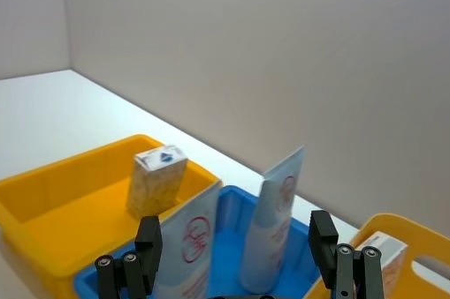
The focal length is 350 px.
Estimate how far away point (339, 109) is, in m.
0.456
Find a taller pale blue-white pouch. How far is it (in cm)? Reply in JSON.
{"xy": [270, 207], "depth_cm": 31.3}
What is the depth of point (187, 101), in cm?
65.0
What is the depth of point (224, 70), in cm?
56.3
